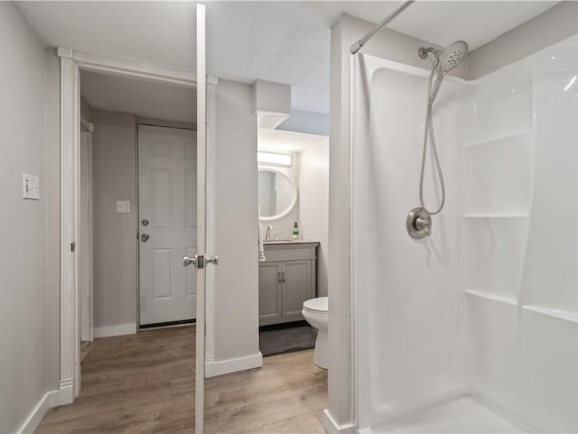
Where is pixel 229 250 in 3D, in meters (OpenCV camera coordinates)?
(-0.43, 0.24, 2.18)

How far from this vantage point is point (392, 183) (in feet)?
5.32

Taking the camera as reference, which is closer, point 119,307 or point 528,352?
point 528,352

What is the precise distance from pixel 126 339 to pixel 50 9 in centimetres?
250

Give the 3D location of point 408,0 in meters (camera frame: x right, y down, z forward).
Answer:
(0.46, -0.83, 1.17)

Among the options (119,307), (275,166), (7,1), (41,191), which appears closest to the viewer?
(7,1)

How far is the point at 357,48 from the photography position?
1.47 metres

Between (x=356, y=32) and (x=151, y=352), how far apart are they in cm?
271

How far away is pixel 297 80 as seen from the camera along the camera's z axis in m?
2.20

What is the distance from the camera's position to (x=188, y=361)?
234 cm

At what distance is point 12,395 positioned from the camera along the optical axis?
4.54 feet

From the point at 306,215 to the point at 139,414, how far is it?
8.11 feet

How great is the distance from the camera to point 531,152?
1.58m

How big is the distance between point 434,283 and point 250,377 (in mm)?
1362

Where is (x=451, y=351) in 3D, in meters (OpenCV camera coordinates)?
(0.97, 0.80, 1.81)

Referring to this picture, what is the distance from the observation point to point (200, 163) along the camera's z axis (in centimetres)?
131

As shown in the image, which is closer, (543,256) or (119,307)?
(543,256)

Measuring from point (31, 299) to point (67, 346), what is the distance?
0.41m

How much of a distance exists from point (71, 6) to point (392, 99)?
1654 mm

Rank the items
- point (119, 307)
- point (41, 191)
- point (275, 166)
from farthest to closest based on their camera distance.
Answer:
point (275, 166), point (119, 307), point (41, 191)

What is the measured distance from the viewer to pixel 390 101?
1.62 metres

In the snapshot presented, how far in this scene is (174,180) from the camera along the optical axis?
10.4 feet
